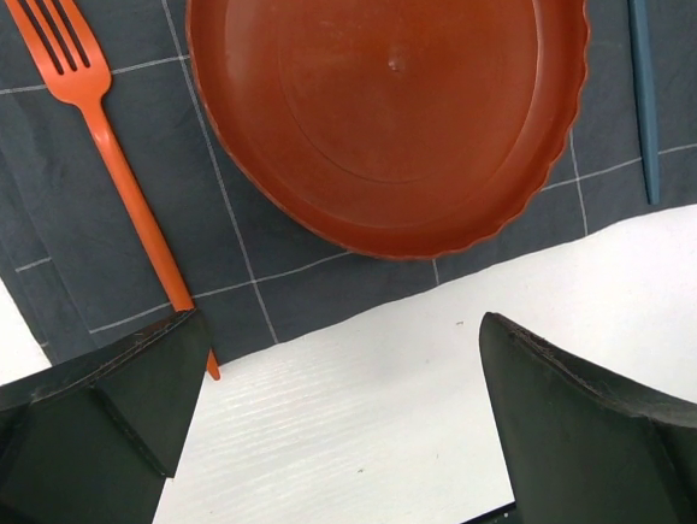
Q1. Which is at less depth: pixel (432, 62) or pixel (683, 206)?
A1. Pixel (432, 62).

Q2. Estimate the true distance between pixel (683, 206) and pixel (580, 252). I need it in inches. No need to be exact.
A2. Around 3 inches.

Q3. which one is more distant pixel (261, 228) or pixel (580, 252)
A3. Pixel (580, 252).

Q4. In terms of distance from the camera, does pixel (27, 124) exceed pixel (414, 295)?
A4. No.

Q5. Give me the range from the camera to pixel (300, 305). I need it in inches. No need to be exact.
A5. Around 9 inches.

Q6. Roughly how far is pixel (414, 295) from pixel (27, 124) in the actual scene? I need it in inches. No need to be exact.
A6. Around 7 inches.

